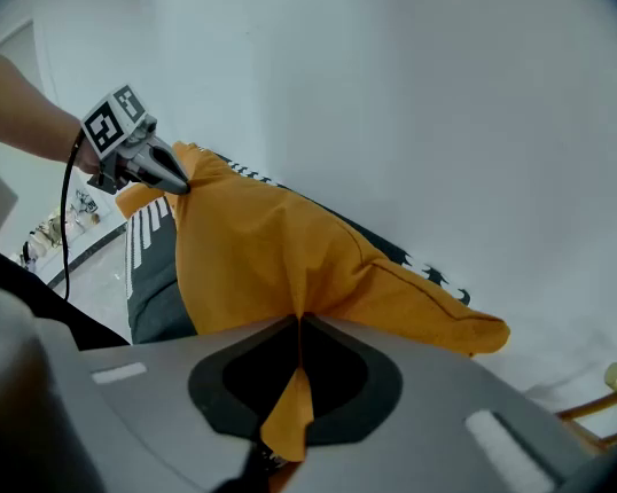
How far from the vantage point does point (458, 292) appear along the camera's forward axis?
21.3 cm

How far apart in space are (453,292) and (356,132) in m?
0.285

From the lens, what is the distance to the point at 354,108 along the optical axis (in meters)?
0.204

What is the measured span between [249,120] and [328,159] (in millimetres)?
287

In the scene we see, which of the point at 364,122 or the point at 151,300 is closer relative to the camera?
the point at 364,122

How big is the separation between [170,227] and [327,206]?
2.698ft

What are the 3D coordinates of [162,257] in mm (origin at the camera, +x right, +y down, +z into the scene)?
(-609, 57, 597)

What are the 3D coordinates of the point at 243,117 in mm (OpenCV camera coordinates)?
(-184, -363, 396)

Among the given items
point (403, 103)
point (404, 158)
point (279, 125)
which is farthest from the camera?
point (279, 125)

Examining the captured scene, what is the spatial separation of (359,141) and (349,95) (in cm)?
7.1

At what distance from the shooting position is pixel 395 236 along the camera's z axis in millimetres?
278

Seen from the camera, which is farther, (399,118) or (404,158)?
(404,158)

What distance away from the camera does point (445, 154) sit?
0.159 metres

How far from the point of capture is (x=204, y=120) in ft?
1.887

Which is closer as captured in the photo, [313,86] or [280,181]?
[313,86]

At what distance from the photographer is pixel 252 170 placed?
502mm

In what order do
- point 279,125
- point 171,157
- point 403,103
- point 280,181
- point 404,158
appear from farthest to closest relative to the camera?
point 280,181
point 279,125
point 171,157
point 404,158
point 403,103

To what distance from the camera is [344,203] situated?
0.324 meters

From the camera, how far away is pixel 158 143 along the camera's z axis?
0.204 metres

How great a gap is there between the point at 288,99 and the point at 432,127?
0.267 meters

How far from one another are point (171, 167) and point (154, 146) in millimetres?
50

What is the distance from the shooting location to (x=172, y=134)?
1084mm

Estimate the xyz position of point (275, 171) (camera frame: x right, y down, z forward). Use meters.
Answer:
(-0.087, -0.200, 0.430)
